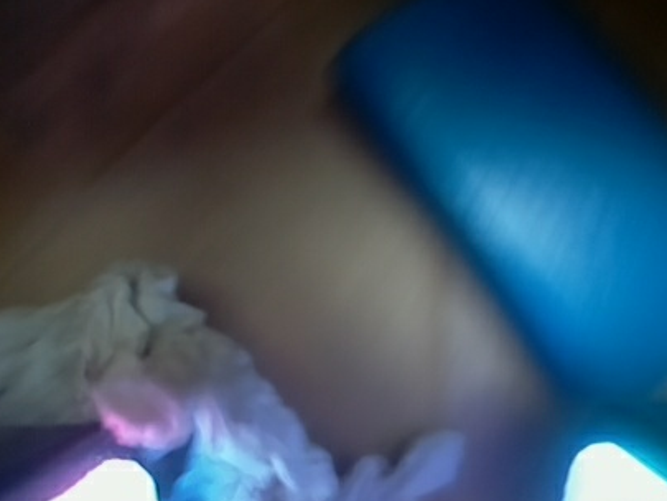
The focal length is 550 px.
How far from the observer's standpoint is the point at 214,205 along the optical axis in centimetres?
9.6

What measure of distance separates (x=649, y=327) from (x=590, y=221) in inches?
0.78

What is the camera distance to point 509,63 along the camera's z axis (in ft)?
0.301

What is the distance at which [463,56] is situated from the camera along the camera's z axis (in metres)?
0.092

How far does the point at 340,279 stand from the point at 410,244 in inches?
0.54

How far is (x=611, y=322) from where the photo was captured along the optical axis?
0.087 m

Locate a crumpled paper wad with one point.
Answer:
(242,442)

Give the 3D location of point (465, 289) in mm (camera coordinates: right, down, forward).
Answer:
(23, 7, 95)

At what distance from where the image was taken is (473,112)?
0.297 feet

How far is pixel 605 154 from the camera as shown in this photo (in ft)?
0.295

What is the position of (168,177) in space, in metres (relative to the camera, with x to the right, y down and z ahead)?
(-0.029, -0.013, 0.097)

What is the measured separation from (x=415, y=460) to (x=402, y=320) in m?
0.024

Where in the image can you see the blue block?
[554,178]

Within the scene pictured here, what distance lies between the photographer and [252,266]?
9.5cm

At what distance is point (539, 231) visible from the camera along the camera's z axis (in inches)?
3.48
